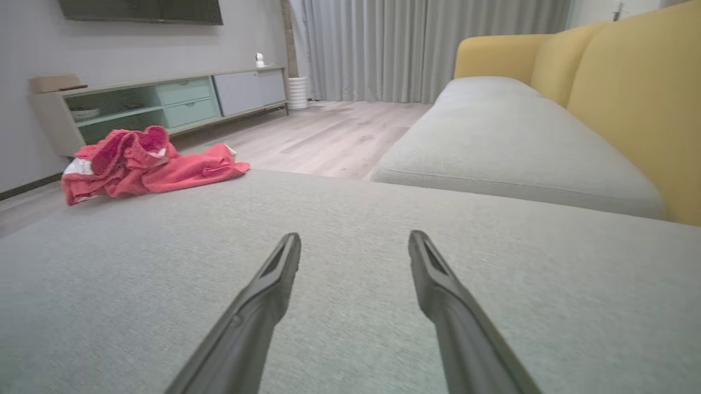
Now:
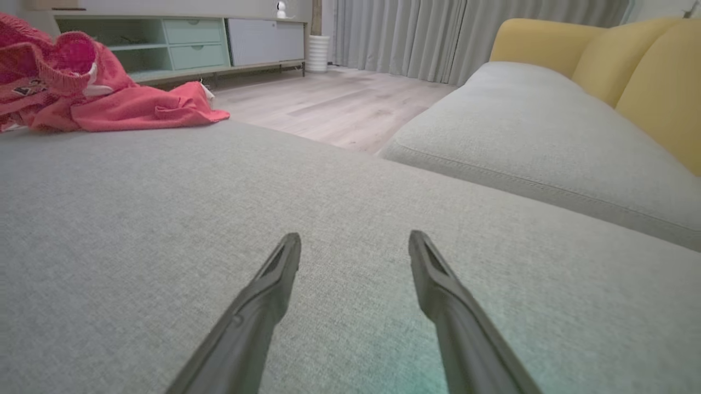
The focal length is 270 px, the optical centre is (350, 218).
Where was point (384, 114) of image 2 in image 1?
[368, 139]
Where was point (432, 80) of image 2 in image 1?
[406, 101]
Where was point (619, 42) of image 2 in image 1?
[562, 47]
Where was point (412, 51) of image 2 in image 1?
[383, 78]
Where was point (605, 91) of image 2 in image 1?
[557, 94]
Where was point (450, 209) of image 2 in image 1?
[424, 208]
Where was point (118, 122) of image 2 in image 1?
[178, 183]
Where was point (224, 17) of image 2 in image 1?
[211, 75]
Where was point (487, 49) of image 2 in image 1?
[451, 66]
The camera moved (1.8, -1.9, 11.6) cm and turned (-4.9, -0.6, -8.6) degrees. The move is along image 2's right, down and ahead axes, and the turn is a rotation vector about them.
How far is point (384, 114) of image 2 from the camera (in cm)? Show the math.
Match in image 1: (368, 139)
Lens distortion: small
Without the rotation = (368, 139) rotated by (4.9, 0.6, 8.6) degrees = (385, 117)
Disparity in y = 117 - 114 = 3 px, too small to triangulate
Estimated depth: about 185.5 cm
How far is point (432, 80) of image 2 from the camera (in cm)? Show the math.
Match in image 1: (406, 101)
Lens distortion: small
Without the rotation = (406, 101) rotated by (4.9, 0.6, 8.6) degrees = (431, 83)
Disparity in y = 83 - 80 = 3 px, too small to triangulate
Estimated depth: about 321.5 cm
